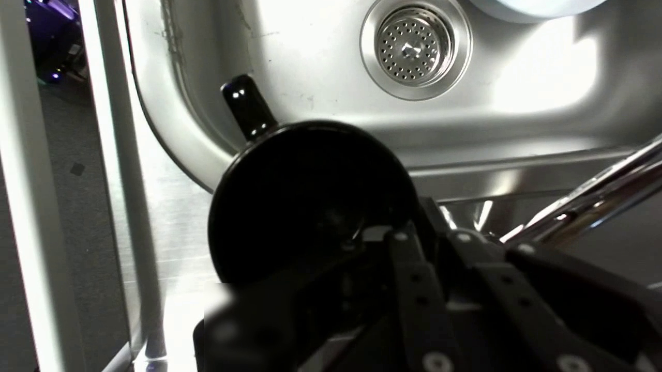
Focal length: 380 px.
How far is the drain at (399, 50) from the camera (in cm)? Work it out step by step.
Actual size ≈ 12.1 cm
Endpoints: (361, 50), (470, 50)
Apparent size = 470 − 361 = 109 px
Distance from the camera = focal length × actual size / apparent size = 380 × 12.1 / 109 = 42.2 cm
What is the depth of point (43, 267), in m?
0.20
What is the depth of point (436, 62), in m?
0.42
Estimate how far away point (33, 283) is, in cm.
19.4
